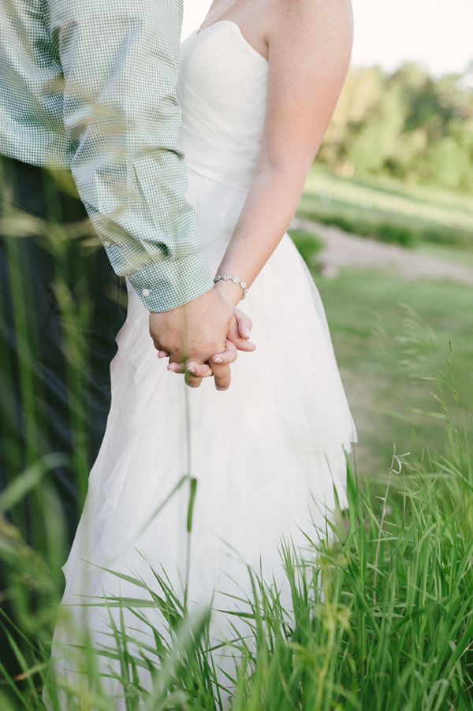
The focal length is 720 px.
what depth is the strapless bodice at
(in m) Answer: 1.065
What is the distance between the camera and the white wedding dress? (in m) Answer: 1.034
